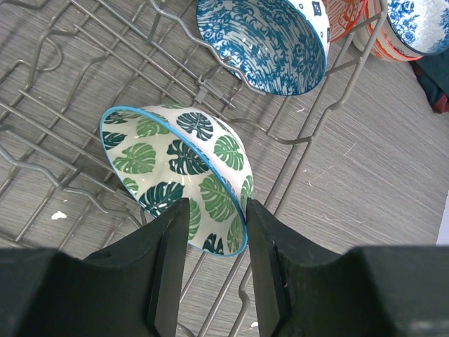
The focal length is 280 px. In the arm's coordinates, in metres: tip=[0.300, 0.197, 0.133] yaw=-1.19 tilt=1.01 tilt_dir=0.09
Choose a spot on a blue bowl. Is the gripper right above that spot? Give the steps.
Blue bowl: pixel (276, 40)
Spot straight below the gripper: (216, 204)
Offset right in the image ~ 0.095 m
Offset up in the image ~ 0.154 m
Image right, in the arm's axes = (cos(yaw), sin(yaw)) = (cos(-1.19), sin(-1.19)) = (0.372, -0.928)
Image up, in the arm's axes = (-sin(yaw), cos(yaw)) = (0.928, 0.372)
Move = offset right * image right + offset up * image up = 0.095 * (0.372, -0.928) + 0.154 * (0.928, 0.372) = (0.178, -0.031) m
New position = tip + move = (0.300, 0.197) + (0.178, -0.031) = (0.478, 0.166) m
Length of the move = sqrt(0.178**2 + (-0.031)**2) = 0.181 m
Lined up (within 0.02 m)? 0.181 >= 0.02, so no
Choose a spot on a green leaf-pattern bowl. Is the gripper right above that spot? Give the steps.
Green leaf-pattern bowl: pixel (170, 152)
Spot straight below the gripper: (216, 204)
Offset right in the image ~ -0.006 m
Offset up in the image ~ 0.039 m
Image right, in the arm's axes = (cos(yaw), sin(yaw)) = (cos(-1.19), sin(-1.19)) = (0.372, -0.928)
Image up, in the arm's axes = (-sin(yaw), cos(yaw)) = (0.928, 0.372)
Move = offset right * image right + offset up * image up = -0.006 * (0.372, -0.928) + 0.039 * (0.928, 0.372) = (0.034, 0.020) m
New position = tip + move = (0.300, 0.197) + (0.034, 0.020) = (0.334, 0.217) m
Length of the move = sqrt(0.034**2 + 0.020**2) = 0.039 m
Lined up (within 0.02 m)? 0.039 >= 0.02, so no
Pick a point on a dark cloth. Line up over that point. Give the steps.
Dark cloth: pixel (431, 69)
Spot straight below the gripper: (216, 204)
Offset right in the image ~ 0.386 m
Offset up in the image ~ 0.188 m
Image right, in the arm's axes = (cos(yaw), sin(yaw)) = (cos(-1.19), sin(-1.19)) = (0.372, -0.928)
Image up, in the arm's axes = (-sin(yaw), cos(yaw)) = (0.928, 0.372)
Move = offset right * image right + offset up * image up = 0.386 * (0.372, -0.928) + 0.188 * (0.928, 0.372) = (0.318, -0.288) m
New position = tip + move = (0.300, 0.197) + (0.318, -0.288) = (0.618, -0.091) m
Length of the move = sqrt(0.318**2 + (-0.288)**2) = 0.429 m
Lined up to begin with (within 0.02 m)? 0.429 >= 0.02, so no
